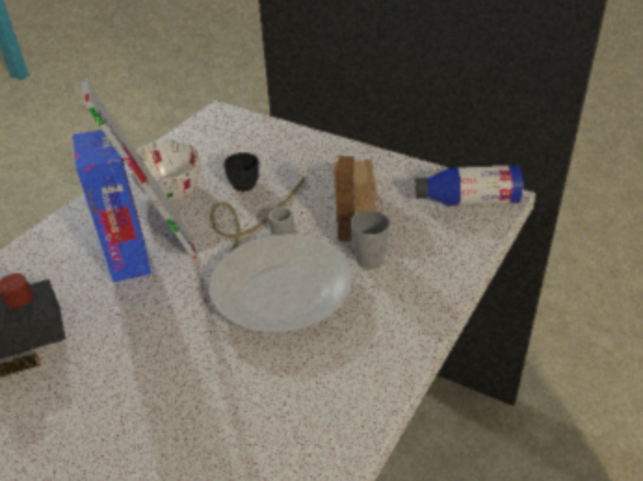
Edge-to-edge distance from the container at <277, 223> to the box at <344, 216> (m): 0.06 m
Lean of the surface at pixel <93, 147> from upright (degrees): 90°
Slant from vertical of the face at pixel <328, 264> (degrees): 60°
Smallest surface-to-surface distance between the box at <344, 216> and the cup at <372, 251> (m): 0.02 m
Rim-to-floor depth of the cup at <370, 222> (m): 0.06 m
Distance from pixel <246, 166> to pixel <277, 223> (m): 0.15 m
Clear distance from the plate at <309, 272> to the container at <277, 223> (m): 0.02 m
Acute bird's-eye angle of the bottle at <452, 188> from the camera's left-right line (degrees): 1°
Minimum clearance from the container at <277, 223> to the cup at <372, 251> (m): 0.09 m
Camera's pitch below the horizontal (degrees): 40°
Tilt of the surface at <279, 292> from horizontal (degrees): 0°
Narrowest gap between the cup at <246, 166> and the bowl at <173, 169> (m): 0.03 m
